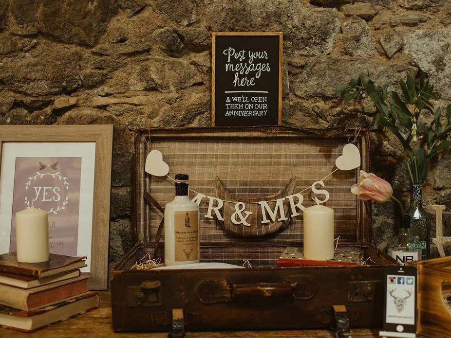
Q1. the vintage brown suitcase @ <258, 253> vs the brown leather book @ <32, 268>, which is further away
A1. I think the vintage brown suitcase.

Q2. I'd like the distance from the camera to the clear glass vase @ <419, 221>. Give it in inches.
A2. Close to 52.5 inches.

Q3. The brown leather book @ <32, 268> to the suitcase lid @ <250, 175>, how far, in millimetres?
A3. Roughly 560 millimetres in a straight line.

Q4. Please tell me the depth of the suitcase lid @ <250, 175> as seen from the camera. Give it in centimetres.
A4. It's 140.0 centimetres away.

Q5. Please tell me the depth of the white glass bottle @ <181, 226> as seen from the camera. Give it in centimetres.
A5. It's 123.3 centimetres away.

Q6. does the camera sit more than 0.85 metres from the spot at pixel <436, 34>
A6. yes

